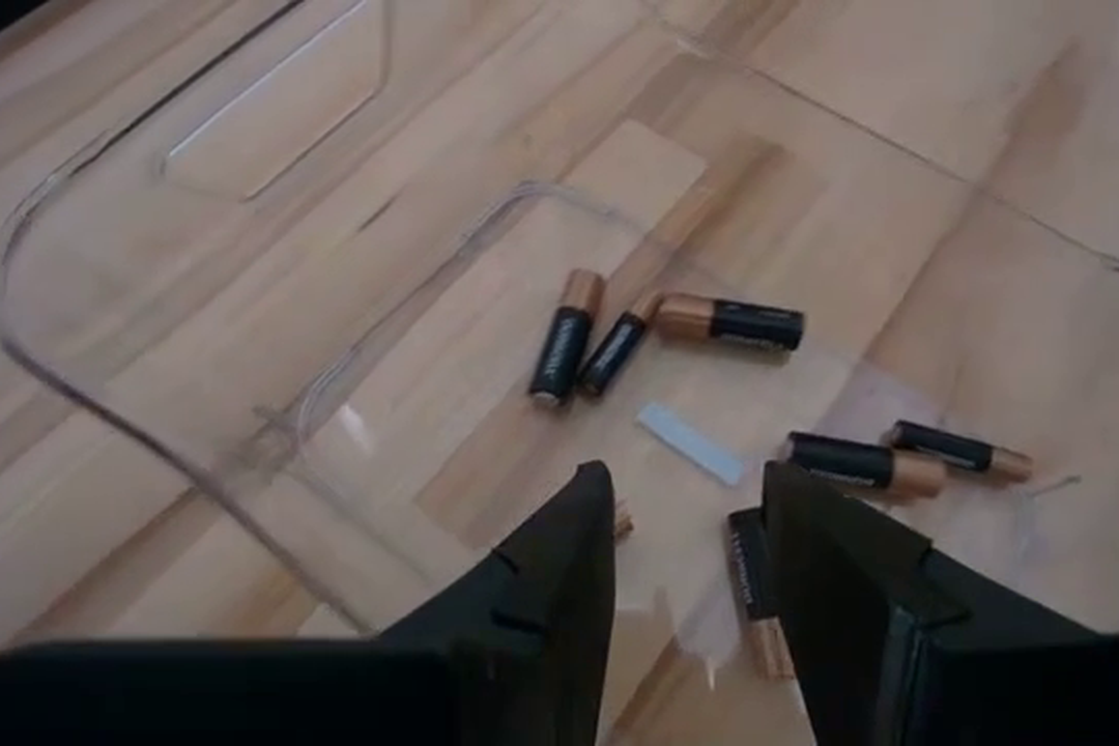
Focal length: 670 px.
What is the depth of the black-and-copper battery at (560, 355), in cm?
24.2
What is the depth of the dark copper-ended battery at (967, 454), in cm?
21.4
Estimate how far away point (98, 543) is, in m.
0.215
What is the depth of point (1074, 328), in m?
0.251
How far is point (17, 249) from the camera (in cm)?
25.5
